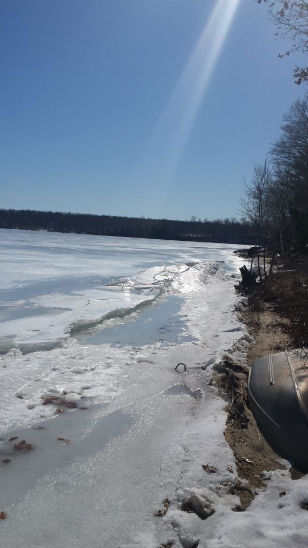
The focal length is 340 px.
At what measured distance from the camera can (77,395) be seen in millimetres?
5297

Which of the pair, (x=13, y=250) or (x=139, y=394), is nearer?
(x=139, y=394)

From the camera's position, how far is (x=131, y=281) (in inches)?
680

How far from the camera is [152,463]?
3.77 meters

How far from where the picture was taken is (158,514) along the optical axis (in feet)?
9.84

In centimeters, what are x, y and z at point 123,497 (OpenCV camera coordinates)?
(-29, 210, 324)

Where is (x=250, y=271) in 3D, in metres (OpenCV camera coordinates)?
(4.79, -0.12, 17.08)

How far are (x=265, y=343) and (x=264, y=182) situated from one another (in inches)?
443

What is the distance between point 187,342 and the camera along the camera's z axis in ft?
27.5

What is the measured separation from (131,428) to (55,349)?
3.32 m

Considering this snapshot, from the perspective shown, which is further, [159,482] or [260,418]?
[260,418]

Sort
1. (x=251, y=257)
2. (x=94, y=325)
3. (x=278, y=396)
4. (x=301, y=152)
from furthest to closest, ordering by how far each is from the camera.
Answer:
1. (x=251, y=257)
2. (x=301, y=152)
3. (x=94, y=325)
4. (x=278, y=396)

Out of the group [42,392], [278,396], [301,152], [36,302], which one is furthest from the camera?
[301,152]

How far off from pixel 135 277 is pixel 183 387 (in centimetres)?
1277

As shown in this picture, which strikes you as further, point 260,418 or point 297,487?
point 260,418

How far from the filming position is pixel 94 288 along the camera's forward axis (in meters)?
14.6

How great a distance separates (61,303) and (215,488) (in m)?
9.01

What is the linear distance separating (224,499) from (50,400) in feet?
9.41

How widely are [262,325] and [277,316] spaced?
1.19 meters

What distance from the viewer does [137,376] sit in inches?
243

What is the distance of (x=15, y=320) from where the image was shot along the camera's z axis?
9.05 metres

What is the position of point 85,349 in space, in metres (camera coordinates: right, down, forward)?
(-1.47, 1.62, 7.37)

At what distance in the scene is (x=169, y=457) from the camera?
12.6ft
